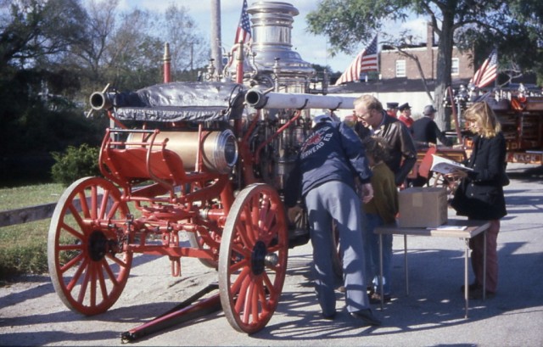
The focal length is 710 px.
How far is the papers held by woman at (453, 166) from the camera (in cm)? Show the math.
Opposite edges: (432, 156), (473, 171)
Physical size: about 40.2 cm
Size in pixels = sqrt((473 - 432)^2 + (171 - 156)^2) = 44 px
Depth = focal length * physical size / size in pixels = 710 * 40.2 / 44 = 648.7 cm
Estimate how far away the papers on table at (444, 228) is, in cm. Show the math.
Opposite edges: (427, 228), (466, 228)
Physical size: about 34.3 cm
Size in pixels = 466 - 427 = 39 px
Depth = focal length * physical size / size in pixels = 710 * 34.3 / 39 = 624.4 cm
